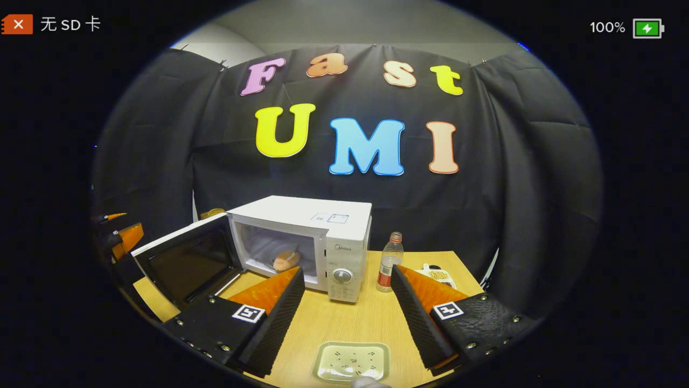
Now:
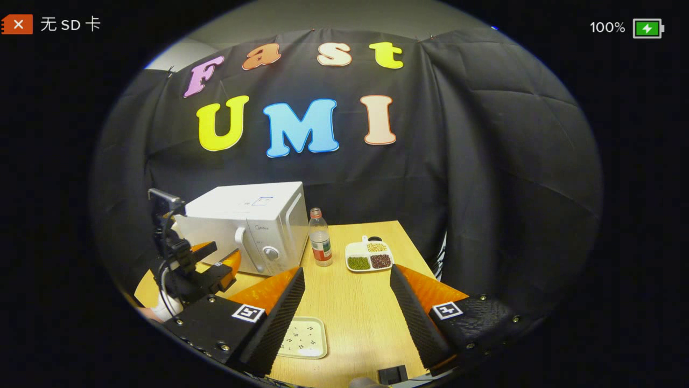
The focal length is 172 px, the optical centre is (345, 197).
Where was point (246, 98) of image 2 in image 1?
[313, 107]
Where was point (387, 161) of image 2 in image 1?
[447, 191]
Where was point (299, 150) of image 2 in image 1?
[364, 170]
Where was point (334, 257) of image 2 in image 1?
hidden
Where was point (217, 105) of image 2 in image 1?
[280, 110]
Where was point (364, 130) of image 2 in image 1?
[428, 156]
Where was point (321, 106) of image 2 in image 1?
[389, 128]
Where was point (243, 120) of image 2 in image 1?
[307, 130]
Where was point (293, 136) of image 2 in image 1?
[359, 155]
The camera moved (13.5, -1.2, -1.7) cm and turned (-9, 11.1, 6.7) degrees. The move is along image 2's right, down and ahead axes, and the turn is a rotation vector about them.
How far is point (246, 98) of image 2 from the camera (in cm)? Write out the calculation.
In image 1: (313, 107)
Lens distortion: too large to triangulate
Estimated depth ≈ 60.2 cm
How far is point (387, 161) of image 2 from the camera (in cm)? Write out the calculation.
In image 1: (447, 191)
Lens distortion: too large to triangulate
Estimated depth ≈ 80.0 cm
